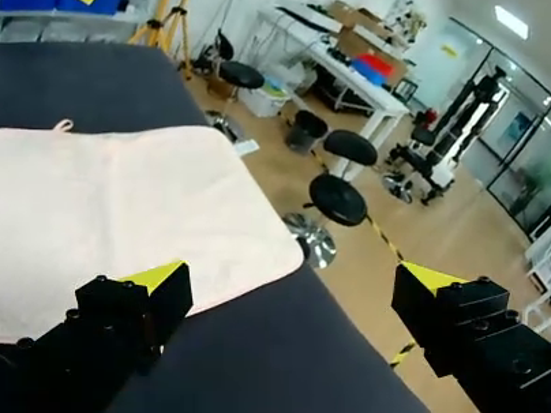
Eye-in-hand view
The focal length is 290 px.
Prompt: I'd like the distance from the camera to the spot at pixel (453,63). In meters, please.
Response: Approx. 3.704 meters.

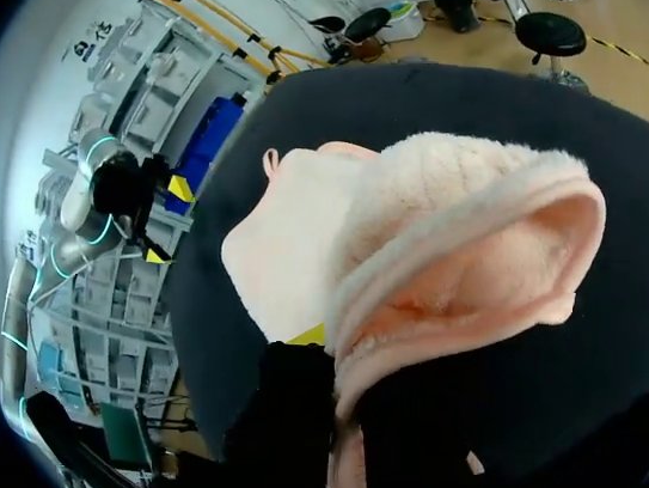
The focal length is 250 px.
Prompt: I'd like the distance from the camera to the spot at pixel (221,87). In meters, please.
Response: Approx. 1.531 meters.

